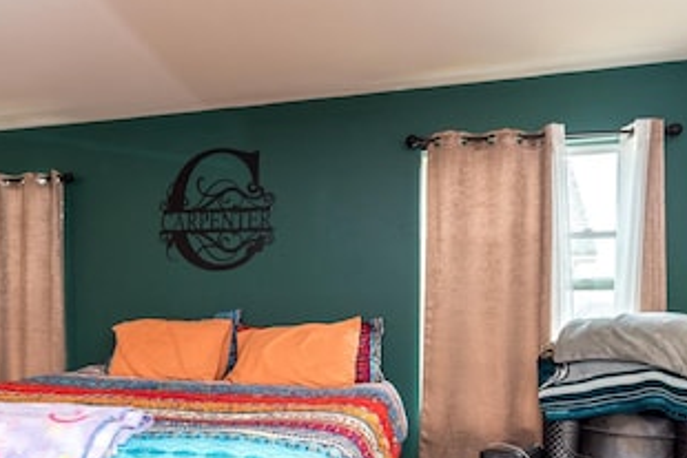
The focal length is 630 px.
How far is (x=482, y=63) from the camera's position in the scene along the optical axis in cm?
347

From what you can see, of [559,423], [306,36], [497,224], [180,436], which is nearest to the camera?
[180,436]

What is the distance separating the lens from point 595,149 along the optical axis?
3690 millimetres

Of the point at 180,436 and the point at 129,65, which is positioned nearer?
the point at 180,436

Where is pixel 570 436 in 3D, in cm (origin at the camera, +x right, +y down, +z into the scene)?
(86, 81, 252)

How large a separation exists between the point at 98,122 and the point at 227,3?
1850 mm

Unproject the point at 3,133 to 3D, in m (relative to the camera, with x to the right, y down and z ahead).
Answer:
(-2.37, -0.67, 4.20)

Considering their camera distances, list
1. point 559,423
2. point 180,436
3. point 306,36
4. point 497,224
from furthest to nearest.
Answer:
point 497,224, point 306,36, point 559,423, point 180,436

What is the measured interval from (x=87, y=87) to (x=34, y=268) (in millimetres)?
1262

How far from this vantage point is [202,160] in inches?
156

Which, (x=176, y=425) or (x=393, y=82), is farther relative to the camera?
(x=393, y=82)

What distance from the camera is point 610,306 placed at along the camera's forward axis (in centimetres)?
354

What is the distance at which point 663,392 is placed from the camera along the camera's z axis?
2473mm

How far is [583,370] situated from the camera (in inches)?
102

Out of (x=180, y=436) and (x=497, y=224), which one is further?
(x=497, y=224)

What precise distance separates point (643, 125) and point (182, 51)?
2.29 metres

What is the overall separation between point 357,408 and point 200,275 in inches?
70.4

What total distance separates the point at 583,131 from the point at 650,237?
2.10 feet

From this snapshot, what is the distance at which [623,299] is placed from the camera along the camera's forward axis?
3432 millimetres

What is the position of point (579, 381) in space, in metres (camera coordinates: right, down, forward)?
(0.89, 0.60, 2.56)

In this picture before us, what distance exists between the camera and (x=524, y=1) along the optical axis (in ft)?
9.34

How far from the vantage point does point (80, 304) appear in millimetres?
3949

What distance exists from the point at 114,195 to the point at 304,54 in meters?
1.65
